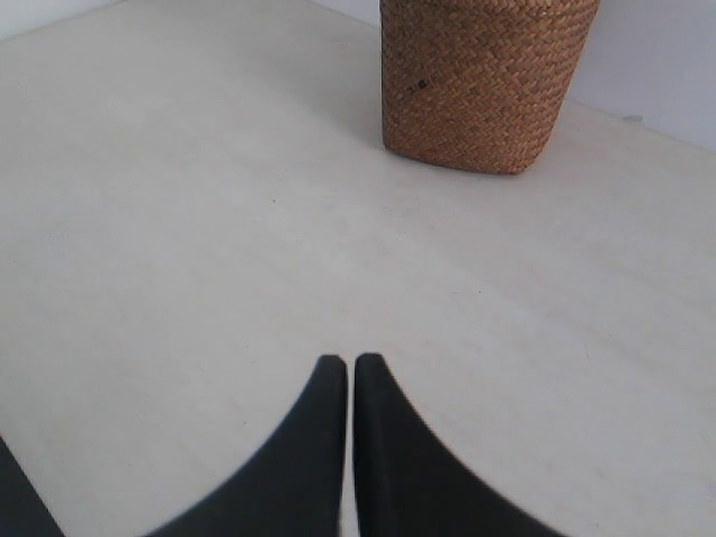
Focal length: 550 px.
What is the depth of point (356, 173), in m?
0.579
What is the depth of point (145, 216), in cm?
53.5
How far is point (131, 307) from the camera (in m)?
0.456
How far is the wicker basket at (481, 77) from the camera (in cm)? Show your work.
Actual size ≈ 17.6 cm
Opposite edges: (382, 87), (567, 87)
Size in the image = 567 - 382 = 185 px
Depth = focal length · actual size / size in the image = 550 · 17.6 / 185 = 52.3 cm
